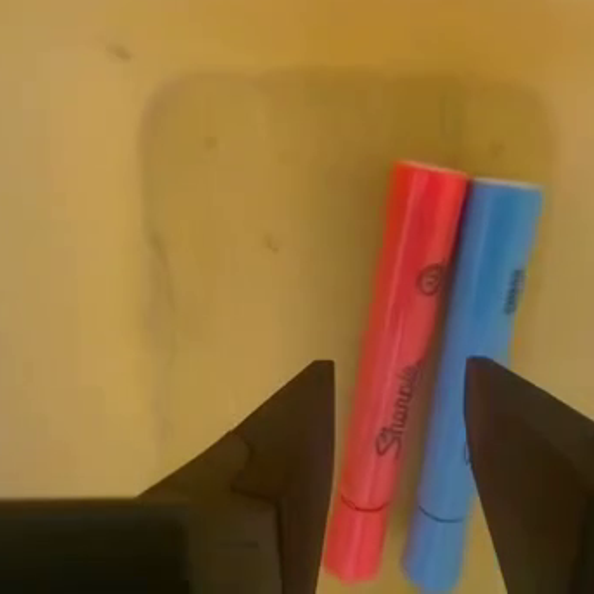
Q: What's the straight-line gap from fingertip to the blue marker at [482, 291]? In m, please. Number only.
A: 0.043
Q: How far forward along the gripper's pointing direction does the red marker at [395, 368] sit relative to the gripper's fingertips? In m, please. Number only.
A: 0.032
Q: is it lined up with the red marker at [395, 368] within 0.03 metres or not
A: yes
